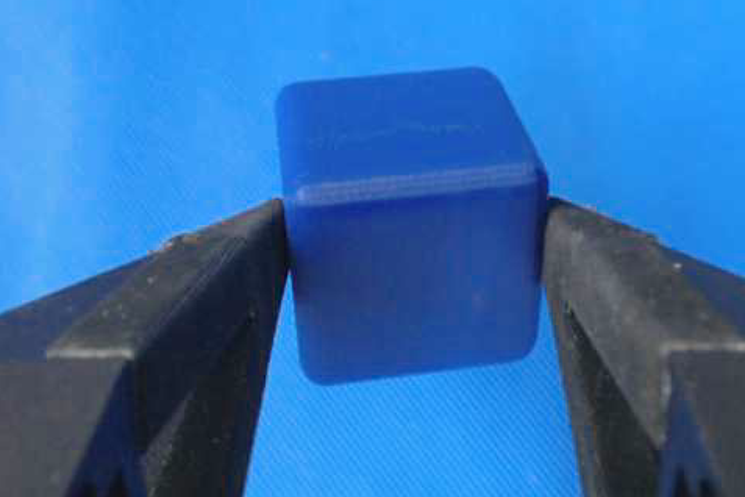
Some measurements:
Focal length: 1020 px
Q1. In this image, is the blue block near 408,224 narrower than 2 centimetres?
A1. no

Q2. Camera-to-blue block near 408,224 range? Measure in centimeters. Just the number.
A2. 12.7

